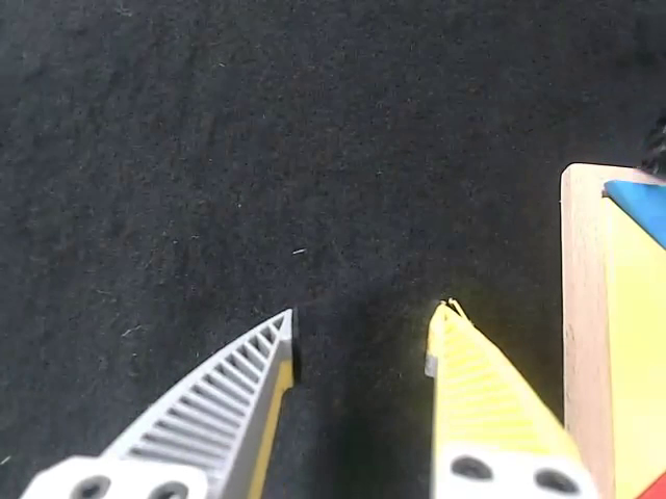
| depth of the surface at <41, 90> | 19 cm |
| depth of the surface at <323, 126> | 18 cm |
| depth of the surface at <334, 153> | 17 cm |
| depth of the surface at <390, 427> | 14 cm |
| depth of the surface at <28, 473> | 14 cm |
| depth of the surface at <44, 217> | 17 cm |
